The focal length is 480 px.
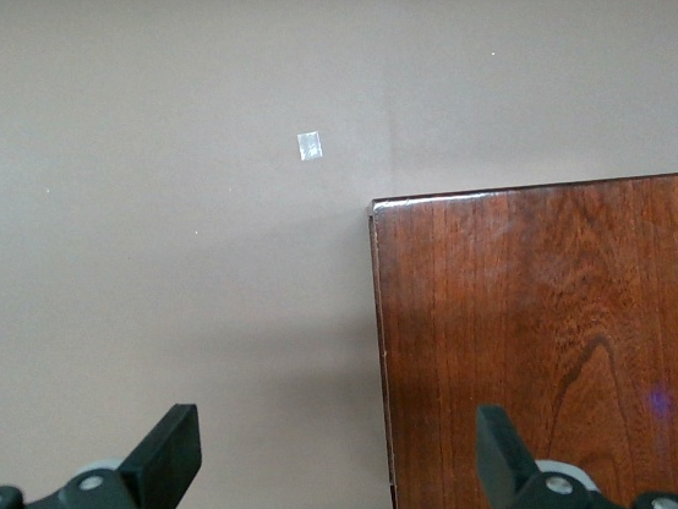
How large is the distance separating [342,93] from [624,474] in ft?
1.474

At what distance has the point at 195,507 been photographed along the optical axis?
0.580 meters

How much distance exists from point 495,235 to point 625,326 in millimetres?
117

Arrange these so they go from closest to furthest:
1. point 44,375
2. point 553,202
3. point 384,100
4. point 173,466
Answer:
point 173,466 < point 553,202 < point 384,100 < point 44,375

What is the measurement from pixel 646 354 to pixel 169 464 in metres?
0.345

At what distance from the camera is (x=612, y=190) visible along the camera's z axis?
0.336 m

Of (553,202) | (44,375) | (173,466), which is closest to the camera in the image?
(173,466)

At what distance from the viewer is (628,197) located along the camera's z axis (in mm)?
336

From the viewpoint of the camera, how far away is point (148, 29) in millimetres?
541

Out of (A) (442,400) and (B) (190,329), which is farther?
(B) (190,329)

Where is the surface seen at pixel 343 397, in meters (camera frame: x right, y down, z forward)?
(0.005, 0.171, 0.564)

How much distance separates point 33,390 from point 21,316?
0.094m

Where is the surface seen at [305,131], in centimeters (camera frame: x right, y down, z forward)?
(-3.8, -14.0, 54.4)

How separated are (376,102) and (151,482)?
1.599 ft

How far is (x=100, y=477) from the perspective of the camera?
109mm

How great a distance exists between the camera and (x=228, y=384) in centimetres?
56.8

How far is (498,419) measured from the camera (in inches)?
5.33

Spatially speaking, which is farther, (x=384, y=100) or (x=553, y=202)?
(x=384, y=100)

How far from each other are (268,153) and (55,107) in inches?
10.02

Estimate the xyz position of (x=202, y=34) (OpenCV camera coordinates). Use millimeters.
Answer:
(-155, -249, 540)

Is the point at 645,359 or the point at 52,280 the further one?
the point at 52,280

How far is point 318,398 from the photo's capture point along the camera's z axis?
0.565 m

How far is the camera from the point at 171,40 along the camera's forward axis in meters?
0.542
